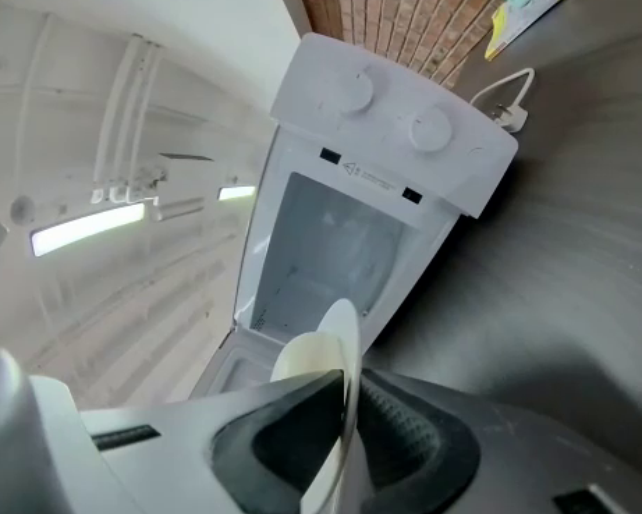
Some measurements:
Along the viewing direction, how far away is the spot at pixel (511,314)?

Somewhere near 12.0 centimeters.

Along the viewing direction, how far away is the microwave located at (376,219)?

Somewhere near 51.0 centimeters.

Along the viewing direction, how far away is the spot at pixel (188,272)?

Somewhere near 409.5 centimeters.

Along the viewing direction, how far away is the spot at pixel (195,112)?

Somewhere near 221.2 centimeters.

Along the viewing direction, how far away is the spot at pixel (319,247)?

Somewhere near 57.3 centimeters.

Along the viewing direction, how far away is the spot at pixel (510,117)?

Somewhere near 17.2 centimeters.

